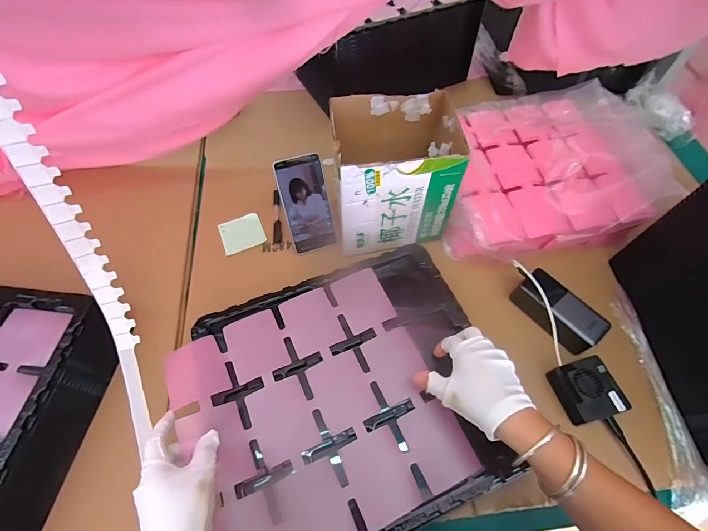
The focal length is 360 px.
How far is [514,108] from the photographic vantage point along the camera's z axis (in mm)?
699

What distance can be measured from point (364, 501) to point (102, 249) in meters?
0.525

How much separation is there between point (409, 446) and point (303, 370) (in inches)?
6.47

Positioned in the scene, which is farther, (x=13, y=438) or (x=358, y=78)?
(x=358, y=78)

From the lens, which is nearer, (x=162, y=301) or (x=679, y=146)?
(x=162, y=301)

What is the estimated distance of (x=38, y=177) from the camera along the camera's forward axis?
338 millimetres

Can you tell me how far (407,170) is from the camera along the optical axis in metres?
0.486

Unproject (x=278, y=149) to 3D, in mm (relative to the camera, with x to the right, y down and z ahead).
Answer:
(-180, -277, 856)

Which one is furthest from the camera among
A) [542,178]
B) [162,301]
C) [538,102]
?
[538,102]

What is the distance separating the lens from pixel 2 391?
0.436 meters

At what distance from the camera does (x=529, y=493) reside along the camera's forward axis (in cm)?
46.4

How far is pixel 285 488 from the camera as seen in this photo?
1.351ft

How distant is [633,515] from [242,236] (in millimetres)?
637

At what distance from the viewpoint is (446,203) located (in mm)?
566

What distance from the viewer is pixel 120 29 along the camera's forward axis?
482 mm

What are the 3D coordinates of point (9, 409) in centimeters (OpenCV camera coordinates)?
(-40.8, 17.1, 42.5)

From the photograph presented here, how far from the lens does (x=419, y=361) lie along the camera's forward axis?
48.8 cm

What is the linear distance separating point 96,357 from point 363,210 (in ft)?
1.433

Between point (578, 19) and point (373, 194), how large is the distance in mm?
396

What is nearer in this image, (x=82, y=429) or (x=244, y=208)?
(x=82, y=429)

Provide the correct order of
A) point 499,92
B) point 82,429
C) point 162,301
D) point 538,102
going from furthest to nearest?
point 499,92, point 538,102, point 162,301, point 82,429

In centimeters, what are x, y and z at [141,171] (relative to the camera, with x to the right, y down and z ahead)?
(-41.1, -18.1, 69.3)

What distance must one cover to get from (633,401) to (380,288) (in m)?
0.408
